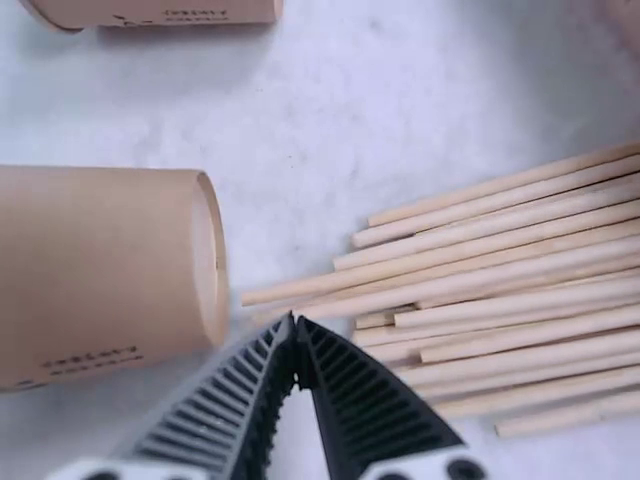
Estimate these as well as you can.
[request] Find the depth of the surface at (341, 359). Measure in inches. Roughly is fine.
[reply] Looks like 4 inches.
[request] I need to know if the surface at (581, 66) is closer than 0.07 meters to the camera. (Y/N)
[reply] N.
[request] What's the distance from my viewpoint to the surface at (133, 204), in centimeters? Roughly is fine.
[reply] Roughly 12 centimeters from the viewpoint.
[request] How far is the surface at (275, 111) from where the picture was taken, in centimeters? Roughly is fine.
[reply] Its depth is about 17 centimeters.
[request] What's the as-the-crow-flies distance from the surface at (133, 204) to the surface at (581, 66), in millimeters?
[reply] Around 160 millimeters.
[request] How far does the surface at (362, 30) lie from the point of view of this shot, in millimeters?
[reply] Approximately 180 millimeters.
